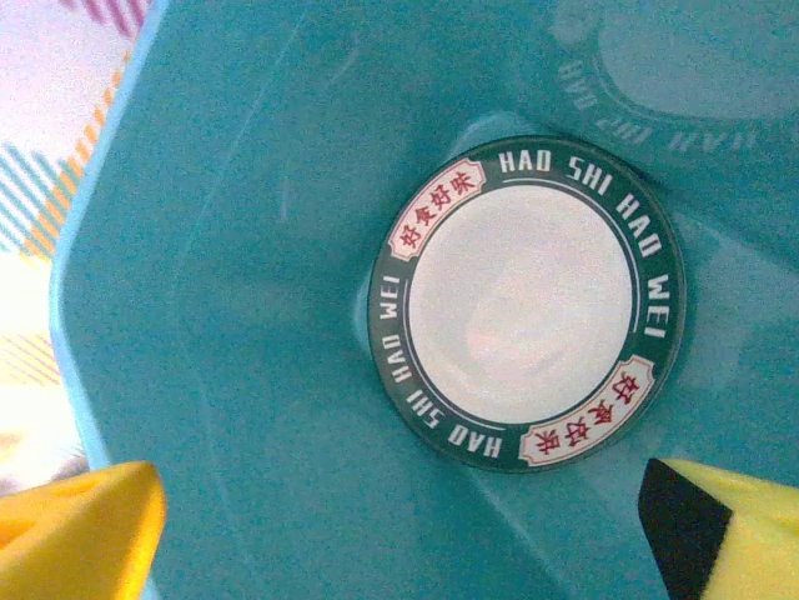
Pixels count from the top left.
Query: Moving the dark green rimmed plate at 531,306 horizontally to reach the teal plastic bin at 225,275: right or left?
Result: Left
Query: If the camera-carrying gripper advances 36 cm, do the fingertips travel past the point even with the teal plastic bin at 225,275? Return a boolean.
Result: True
